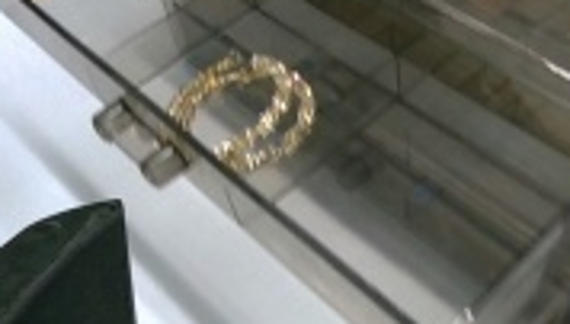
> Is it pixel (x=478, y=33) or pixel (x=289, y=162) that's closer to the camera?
pixel (x=478, y=33)
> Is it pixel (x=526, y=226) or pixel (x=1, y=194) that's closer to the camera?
pixel (x=526, y=226)
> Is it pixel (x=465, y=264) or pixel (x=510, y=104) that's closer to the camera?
pixel (x=510, y=104)
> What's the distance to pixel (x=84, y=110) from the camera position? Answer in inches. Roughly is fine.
13 inches
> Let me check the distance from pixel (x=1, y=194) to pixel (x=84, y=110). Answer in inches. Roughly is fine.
2 inches
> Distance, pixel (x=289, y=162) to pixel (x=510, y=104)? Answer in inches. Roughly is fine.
5 inches
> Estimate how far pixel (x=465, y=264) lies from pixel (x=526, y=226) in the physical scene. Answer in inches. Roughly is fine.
2 inches
